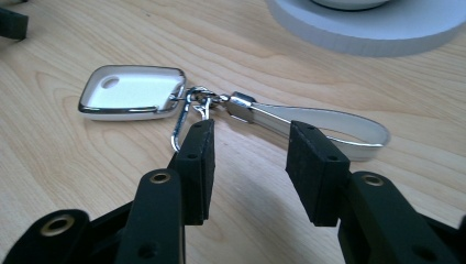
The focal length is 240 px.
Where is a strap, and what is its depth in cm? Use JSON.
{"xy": [274, 117], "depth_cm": 13.7}
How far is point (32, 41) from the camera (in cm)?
22.0
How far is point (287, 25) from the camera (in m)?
0.20
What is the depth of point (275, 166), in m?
0.14
